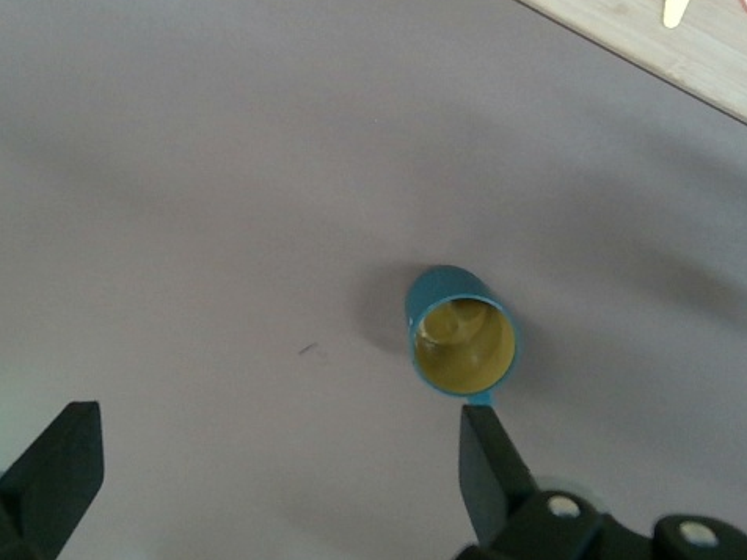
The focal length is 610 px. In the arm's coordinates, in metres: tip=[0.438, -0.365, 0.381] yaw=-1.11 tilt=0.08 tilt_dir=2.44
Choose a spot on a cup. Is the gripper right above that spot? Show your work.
Cup: pixel (462, 334)
Going straight down, the gripper lands at: (338, 226)
Error right in the picture ≈ 0.108 m
Error up in the picture ≈ -0.091 m
Picture right, in the arm's axes = (cos(yaw), sin(yaw)) = (cos(-1.11), sin(-1.11)) = (0.445, -0.896)
Picture up, in the arm's axes = (-sin(yaw), cos(yaw)) = (0.896, 0.445)
Move = error right × picture right + error up × picture up = 0.108 × (0.445, -0.896) + (-0.091) × (0.896, 0.445) = (-0.033, -0.137) m
Target = tip + move = (0.438, -0.365) + (-0.033, -0.137) = (0.405, -0.502) m
Length of the move = √((-0.033)² + (-0.137)²) = 0.141 m
Lined up (within 0.02 m)? 0.141 ≥ 0.02, so no
